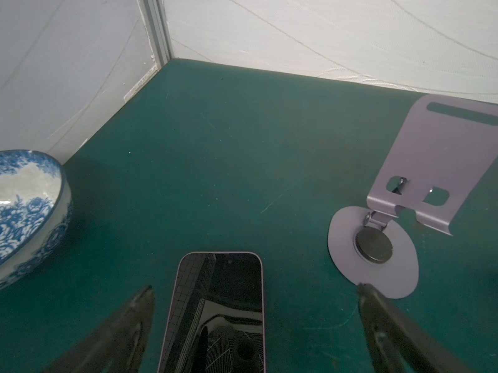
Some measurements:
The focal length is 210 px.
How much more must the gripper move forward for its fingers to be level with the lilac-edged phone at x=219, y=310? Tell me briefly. 0.038 m or so.
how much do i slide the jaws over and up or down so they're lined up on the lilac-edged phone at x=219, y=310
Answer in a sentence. 0.028 m left and 0.067 m down should do it.
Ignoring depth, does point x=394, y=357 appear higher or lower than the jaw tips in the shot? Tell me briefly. Point x=394, y=357 is lower in the shot.
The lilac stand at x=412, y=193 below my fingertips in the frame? No.
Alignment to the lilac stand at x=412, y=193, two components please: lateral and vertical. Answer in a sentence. Move 0.118 m right and 0.008 m up.
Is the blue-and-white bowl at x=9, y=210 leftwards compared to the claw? Yes.
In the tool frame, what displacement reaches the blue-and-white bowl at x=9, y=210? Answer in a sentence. The TCP reaches the blue-and-white bowl at x=9, y=210 after a tool-frame translation of 0.232 m left, 0.025 m down and 0.101 m forward.
